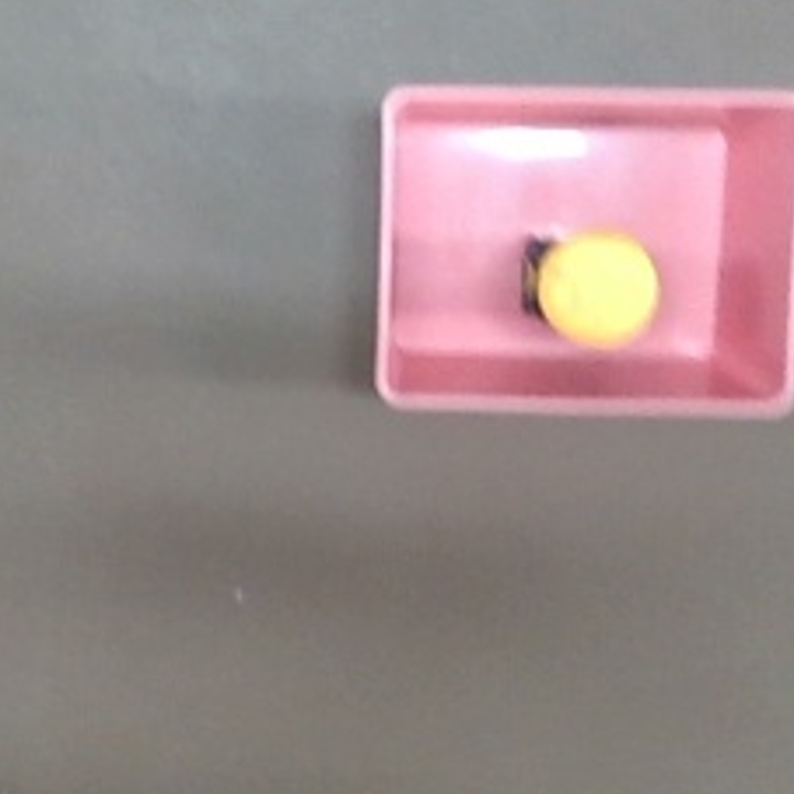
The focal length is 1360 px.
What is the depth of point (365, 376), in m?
0.542
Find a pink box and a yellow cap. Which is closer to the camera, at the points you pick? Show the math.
Pink box: pixel (494, 169), depth ≈ 52.9 cm
Yellow cap: pixel (596, 288), depth ≈ 44.8 cm
Depths: 44.8 < 52.9
Closer to the camera: yellow cap
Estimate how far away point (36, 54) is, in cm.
53.2
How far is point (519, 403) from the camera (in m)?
0.478
